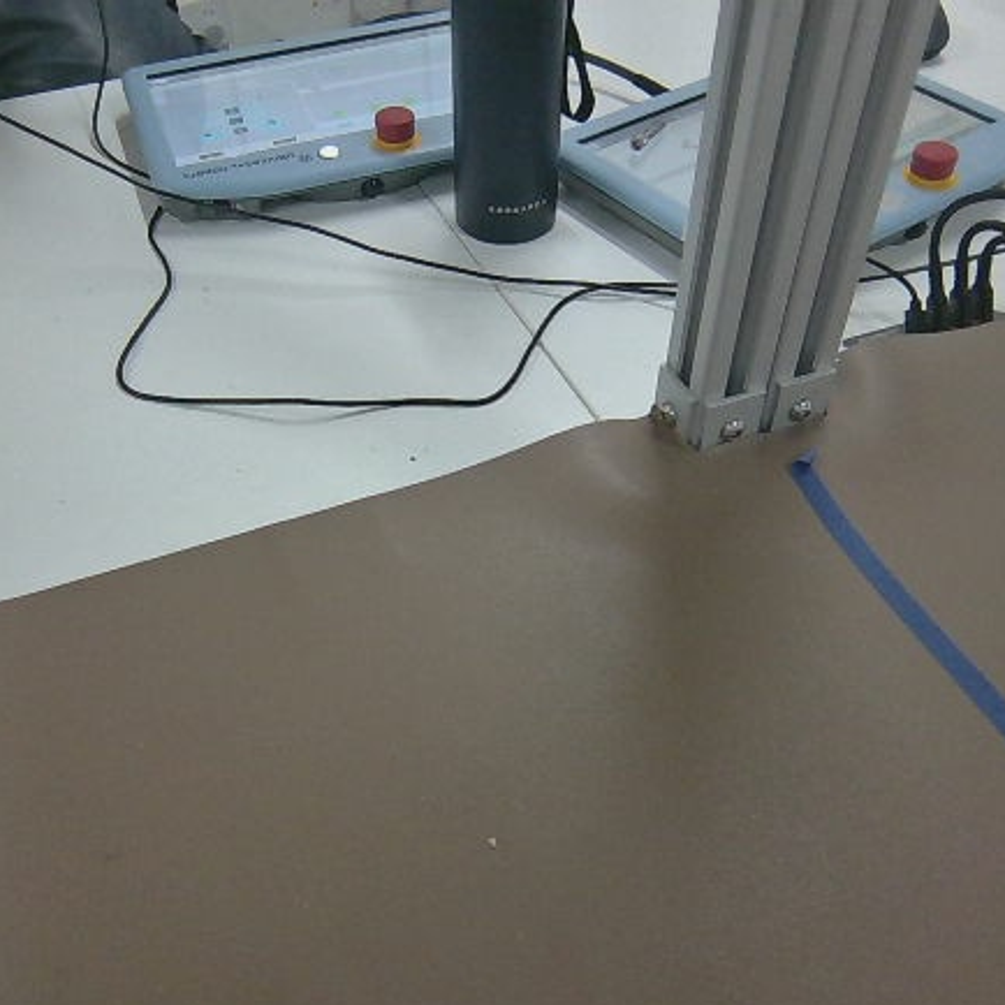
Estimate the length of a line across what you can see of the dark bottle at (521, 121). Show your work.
Actual size ≈ 6.7 cm
Edges: (455, 121), (559, 121)
Size in the image = 559 - 455 = 104 px
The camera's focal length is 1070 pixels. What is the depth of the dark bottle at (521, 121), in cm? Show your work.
Depth = focal length × actual size / size in the image = 1070 × 6.7 / 104 = 68.9 cm
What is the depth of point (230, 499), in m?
0.583
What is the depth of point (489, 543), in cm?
40.6
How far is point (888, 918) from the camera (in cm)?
30.4
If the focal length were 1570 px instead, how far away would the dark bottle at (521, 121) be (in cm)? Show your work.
Depth = focal length × actual size / size in the image = 1570 × 6.7 / 104 = 101.1 cm
